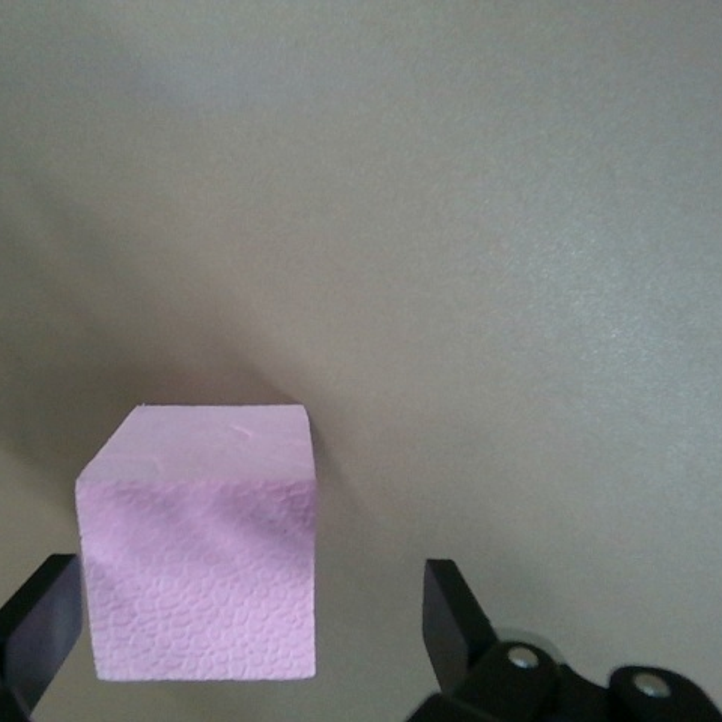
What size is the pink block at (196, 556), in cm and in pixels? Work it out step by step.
True size ≈ 8.1 cm
Edges: (196, 406), (196, 679)
Size in pixels = 679 − 406 = 273 px
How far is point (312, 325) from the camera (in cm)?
19.3
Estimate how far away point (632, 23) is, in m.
0.164
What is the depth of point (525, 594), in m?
0.223
